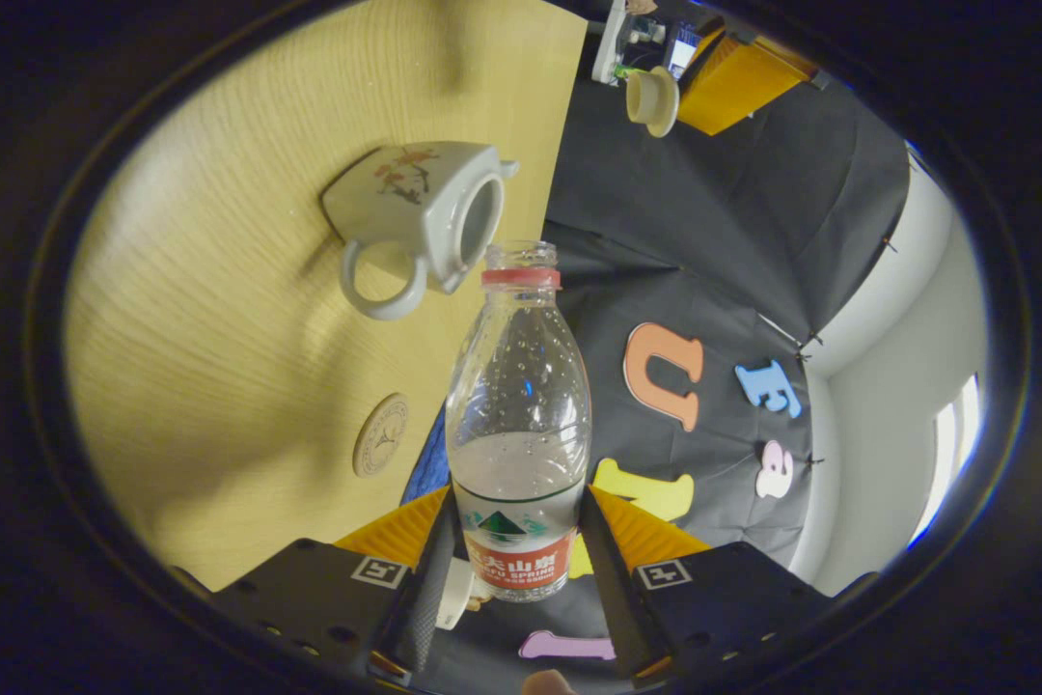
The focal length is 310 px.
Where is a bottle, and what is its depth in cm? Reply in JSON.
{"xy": [519, 394], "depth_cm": 11.2}
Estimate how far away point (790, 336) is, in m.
1.268
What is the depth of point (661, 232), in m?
1.010
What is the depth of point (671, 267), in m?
1.136
